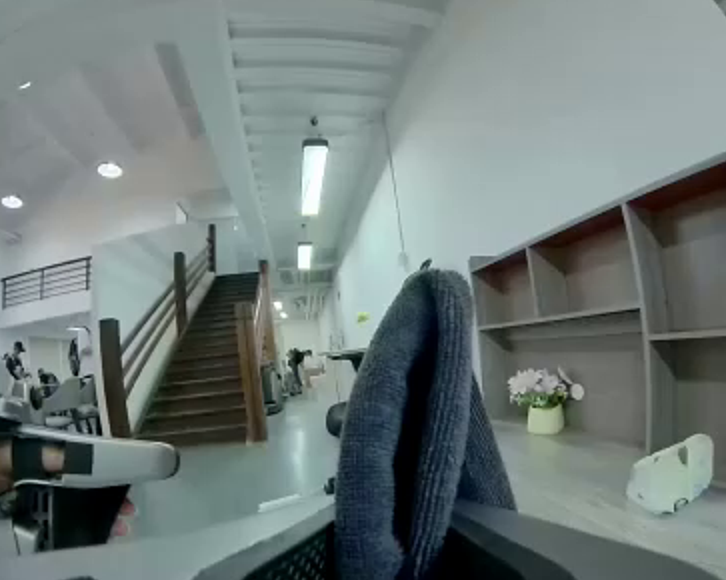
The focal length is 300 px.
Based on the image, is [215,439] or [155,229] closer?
[215,439]

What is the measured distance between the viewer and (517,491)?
447 millimetres

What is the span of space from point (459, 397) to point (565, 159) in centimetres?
97.5

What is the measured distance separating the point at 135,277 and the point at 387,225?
3.131m

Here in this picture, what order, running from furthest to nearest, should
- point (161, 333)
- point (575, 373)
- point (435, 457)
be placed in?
point (161, 333)
point (575, 373)
point (435, 457)

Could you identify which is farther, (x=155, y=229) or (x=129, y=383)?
(x=155, y=229)

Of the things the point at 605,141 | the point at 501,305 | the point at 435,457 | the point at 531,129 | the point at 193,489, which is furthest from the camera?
the point at 193,489

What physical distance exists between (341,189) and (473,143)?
2424 millimetres

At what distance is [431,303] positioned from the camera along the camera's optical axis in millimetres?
92

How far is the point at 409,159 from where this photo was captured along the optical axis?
1.946 m

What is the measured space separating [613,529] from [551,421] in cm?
48.3

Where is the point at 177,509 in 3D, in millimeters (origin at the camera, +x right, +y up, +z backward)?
(-1029, -1100, -1223)

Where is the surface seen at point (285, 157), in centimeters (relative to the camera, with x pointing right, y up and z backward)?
(-74.8, 128.4, -287.9)

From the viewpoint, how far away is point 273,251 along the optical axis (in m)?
4.835

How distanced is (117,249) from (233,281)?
1997 millimetres

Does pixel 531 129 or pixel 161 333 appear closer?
pixel 531 129

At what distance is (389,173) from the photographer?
7.641 feet

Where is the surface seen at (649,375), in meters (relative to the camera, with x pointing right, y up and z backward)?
(0.550, -0.139, -0.423)

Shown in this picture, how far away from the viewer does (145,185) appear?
3.369m

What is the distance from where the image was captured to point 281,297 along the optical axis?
5.063m

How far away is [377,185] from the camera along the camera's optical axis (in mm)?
2638

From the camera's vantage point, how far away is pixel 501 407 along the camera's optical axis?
0.987 metres

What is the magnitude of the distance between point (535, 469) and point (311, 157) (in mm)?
2458
